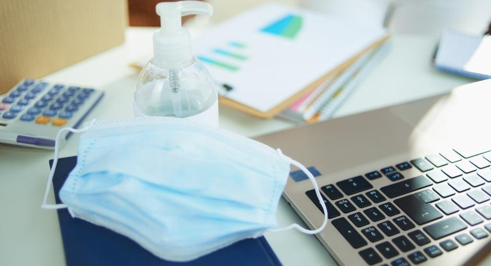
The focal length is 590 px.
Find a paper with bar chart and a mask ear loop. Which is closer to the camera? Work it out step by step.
Paper with bar chart: pixel (277, 52), depth ~ 64.1 cm
Mask ear loop: pixel (56, 161), depth ~ 42.6 cm
Comparison: 42.6 < 64.1
Answer: mask ear loop
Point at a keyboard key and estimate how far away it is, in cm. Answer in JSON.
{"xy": [406, 186], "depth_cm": 44.5}
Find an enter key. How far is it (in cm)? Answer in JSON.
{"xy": [418, 209], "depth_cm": 42.5}
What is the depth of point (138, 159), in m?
0.387
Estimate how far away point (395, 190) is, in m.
0.442
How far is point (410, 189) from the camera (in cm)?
44.3
